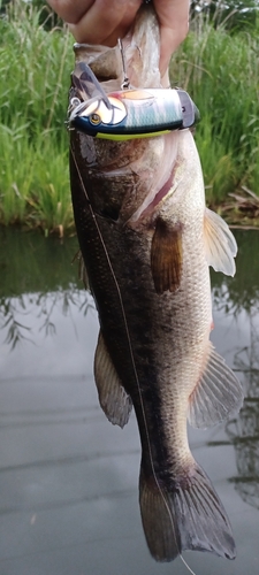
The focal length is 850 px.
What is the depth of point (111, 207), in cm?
62.9
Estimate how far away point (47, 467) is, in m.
0.863
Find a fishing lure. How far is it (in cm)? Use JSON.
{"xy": [127, 109], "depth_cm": 58.8}
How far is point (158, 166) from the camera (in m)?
0.630
